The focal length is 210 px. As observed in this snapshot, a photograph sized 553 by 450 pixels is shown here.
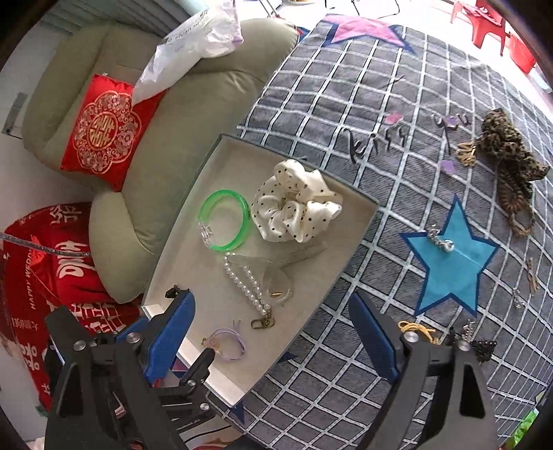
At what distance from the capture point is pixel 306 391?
20.8 centimetres

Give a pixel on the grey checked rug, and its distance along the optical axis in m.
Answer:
(397, 156), 0.195 m

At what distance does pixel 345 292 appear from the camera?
204 millimetres

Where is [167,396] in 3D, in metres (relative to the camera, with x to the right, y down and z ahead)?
(-0.087, 0.134, 0.125)

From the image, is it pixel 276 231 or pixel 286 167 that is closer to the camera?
pixel 286 167

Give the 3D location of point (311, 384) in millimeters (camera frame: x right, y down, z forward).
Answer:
(49, 177, 207)

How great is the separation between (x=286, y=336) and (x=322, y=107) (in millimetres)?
284

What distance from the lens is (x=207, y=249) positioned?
0.899 ft

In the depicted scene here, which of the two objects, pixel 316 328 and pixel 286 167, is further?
pixel 316 328

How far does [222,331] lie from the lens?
255 mm

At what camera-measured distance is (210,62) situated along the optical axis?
1.411 feet

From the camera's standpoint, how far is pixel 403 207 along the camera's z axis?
0.622 ft

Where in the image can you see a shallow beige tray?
(349, 242)

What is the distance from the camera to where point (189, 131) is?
45.7cm

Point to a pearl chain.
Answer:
(247, 284)

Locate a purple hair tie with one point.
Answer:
(228, 343)

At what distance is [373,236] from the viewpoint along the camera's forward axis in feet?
0.655

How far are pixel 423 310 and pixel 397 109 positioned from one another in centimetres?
23.6

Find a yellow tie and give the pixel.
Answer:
(415, 329)

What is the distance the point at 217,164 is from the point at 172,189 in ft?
0.900

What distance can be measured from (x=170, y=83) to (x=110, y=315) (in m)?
0.836

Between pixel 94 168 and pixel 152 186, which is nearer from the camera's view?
pixel 152 186

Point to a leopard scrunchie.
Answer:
[508, 152]
